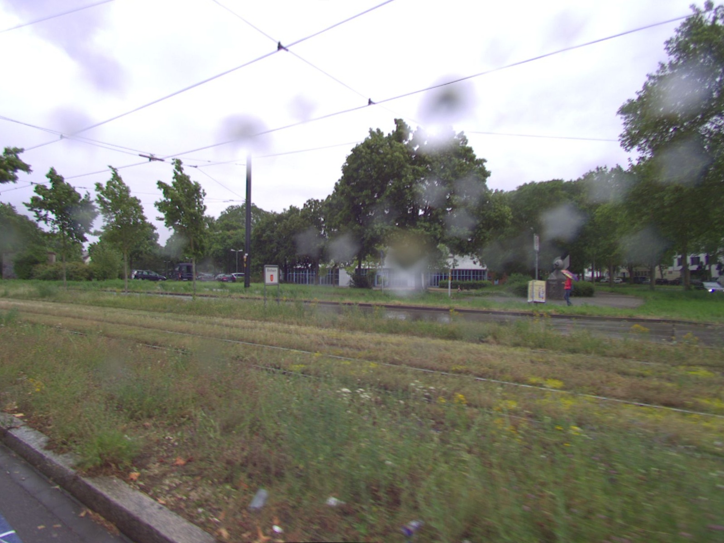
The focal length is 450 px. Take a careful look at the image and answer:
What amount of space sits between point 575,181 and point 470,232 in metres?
55.0

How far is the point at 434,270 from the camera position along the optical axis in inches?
3177

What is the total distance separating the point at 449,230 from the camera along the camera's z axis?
3407 centimetres

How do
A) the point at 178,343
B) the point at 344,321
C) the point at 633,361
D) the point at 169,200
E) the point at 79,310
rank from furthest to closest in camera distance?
1. the point at 169,200
2. the point at 79,310
3. the point at 344,321
4. the point at 178,343
5. the point at 633,361

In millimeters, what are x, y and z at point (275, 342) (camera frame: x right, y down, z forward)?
(-1806, 1449, 9351)

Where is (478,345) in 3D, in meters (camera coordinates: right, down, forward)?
(2.34, 1.47, 9.37)

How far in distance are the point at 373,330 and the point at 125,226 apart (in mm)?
16478

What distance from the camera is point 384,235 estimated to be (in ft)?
98.8

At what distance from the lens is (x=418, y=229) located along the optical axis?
3041cm

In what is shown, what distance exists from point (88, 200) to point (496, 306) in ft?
77.3

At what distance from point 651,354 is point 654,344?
20.4 inches

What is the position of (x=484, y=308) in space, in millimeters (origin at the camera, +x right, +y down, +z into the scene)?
(4819, 1410, 18270)

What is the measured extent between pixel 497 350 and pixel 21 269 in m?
53.4

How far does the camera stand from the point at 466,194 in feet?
106

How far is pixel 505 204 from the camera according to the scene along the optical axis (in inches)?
1328

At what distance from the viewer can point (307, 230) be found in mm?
46296

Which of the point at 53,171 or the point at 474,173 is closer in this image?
the point at 53,171

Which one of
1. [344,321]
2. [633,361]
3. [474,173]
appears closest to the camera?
[633,361]

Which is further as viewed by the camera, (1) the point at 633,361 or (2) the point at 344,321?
(2) the point at 344,321

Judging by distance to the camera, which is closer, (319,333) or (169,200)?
(319,333)

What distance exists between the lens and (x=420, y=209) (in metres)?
33.1

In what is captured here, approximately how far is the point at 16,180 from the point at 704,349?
15557mm

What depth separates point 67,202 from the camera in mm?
24771
